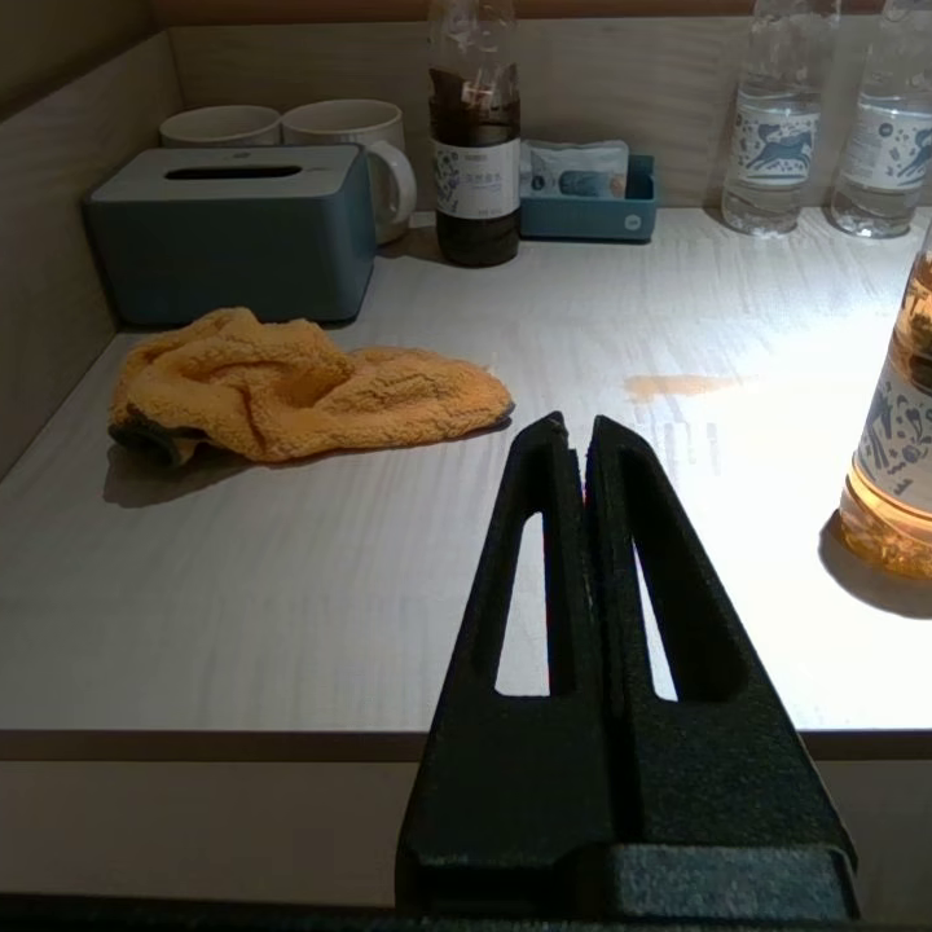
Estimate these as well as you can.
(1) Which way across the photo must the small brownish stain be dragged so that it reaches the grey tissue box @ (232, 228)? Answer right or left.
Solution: left
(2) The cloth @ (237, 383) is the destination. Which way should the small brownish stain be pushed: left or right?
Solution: left
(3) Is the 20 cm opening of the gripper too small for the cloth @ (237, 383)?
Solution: No.
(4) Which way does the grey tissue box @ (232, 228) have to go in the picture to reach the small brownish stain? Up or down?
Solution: down
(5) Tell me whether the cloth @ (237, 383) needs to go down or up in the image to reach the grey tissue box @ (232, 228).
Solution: up
